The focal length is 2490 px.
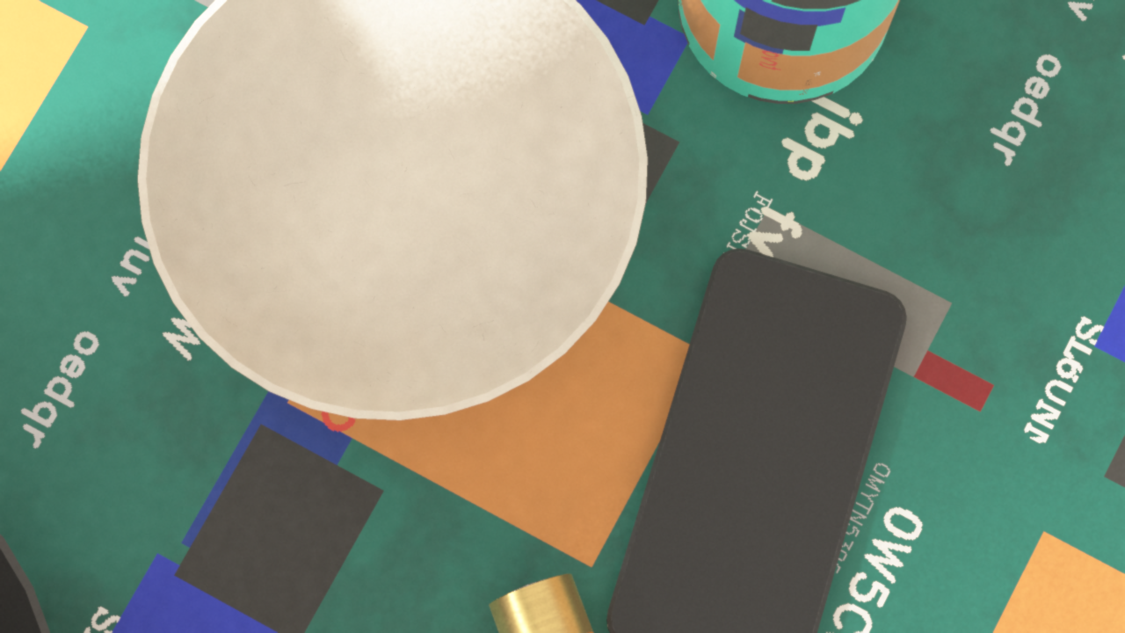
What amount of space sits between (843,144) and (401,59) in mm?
178

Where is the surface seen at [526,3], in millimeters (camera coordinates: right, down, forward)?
(-14, -119, 947)

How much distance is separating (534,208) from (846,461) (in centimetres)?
15.5

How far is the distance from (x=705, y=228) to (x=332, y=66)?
0.522 ft

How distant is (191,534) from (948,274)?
310 mm

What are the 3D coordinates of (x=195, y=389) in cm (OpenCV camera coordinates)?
(-14.2, 2.8, 96.5)

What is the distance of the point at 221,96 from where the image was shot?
3.129ft

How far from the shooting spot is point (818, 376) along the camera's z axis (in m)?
0.96

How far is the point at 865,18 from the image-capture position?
900mm

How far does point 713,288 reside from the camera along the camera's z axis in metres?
0.96

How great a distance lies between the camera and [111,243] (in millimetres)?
977

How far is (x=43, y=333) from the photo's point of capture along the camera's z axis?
3.182 ft

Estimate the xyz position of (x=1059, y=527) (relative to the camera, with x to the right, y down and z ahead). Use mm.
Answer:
(190, 81, 954)

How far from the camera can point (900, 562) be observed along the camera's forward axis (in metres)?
0.95

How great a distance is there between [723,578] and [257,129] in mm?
250

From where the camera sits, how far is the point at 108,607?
3.109ft

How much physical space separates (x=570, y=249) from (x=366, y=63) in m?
0.11

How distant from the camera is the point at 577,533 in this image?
95.4cm
